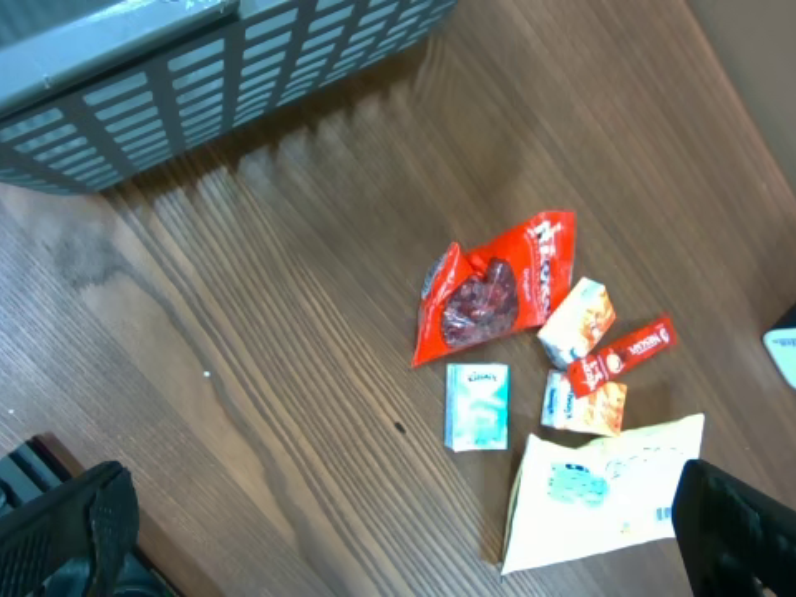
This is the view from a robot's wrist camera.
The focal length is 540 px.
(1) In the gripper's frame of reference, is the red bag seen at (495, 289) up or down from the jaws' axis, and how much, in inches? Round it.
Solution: The gripper's vertical error to the red bag seen at (495, 289), expressed in its own frame, is 5 inches down.
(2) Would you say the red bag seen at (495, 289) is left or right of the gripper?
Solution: I'm going with right.
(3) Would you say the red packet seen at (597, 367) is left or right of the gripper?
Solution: I'm going with right.
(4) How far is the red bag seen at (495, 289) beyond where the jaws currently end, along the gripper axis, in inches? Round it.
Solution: About 13 inches, forward only.
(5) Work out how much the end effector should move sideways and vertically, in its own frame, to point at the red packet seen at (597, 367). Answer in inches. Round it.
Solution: The gripper should go 7 inches right and 8 inches down.
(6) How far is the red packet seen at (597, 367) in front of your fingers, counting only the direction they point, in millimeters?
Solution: Estimated 349 millimeters.
